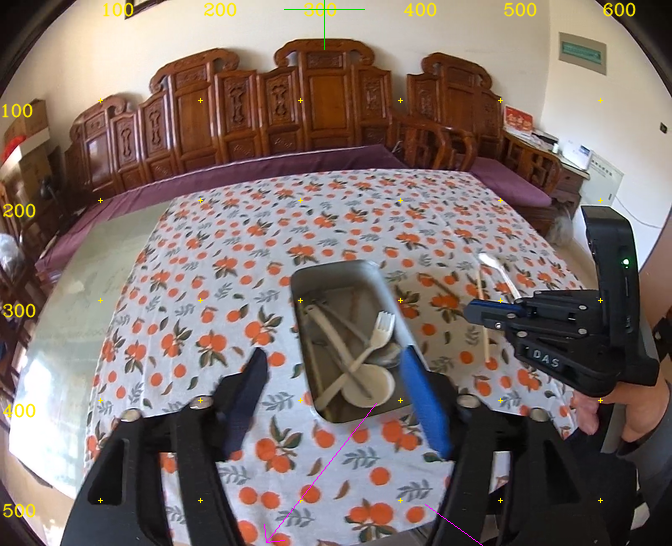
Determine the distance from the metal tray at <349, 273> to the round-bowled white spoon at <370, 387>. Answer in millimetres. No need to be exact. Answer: about 167 mm
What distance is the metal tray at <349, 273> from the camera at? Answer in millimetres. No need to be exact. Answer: about 371 mm
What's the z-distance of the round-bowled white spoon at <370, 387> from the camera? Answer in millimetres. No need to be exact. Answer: about 263 mm
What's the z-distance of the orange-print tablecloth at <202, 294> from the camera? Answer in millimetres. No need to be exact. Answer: about 386 mm
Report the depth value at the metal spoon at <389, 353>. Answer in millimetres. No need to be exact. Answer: about 303 mm
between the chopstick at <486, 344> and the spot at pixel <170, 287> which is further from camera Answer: the spot at pixel <170, 287>
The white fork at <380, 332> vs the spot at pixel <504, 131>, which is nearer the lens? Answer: the white fork at <380, 332>
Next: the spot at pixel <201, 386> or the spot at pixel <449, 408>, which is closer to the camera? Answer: the spot at pixel <449, 408>
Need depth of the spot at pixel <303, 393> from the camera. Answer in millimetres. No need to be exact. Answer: about 282 mm
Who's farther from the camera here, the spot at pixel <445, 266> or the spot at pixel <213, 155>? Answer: the spot at pixel <213, 155>
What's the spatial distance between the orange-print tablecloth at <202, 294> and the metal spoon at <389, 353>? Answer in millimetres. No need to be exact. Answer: about 305 mm
